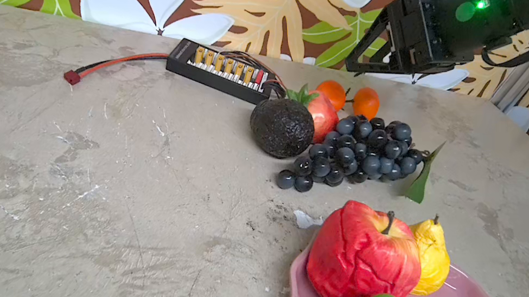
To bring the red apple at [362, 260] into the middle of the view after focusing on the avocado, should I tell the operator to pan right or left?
right
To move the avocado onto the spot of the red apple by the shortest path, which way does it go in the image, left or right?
right
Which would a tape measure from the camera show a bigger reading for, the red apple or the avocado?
the avocado
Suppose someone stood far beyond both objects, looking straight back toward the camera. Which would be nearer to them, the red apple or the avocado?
the avocado
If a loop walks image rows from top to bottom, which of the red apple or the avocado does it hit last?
the red apple
